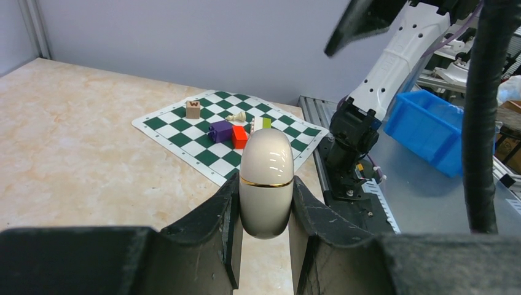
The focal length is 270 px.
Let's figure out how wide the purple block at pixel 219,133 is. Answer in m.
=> 0.05 meters.
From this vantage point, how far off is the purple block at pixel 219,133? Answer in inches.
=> 22 inches.
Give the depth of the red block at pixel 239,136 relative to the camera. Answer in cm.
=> 56 centimeters.
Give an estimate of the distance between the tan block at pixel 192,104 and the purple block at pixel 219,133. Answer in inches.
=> 5 inches.
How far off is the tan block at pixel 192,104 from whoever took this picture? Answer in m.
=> 0.61 meters.
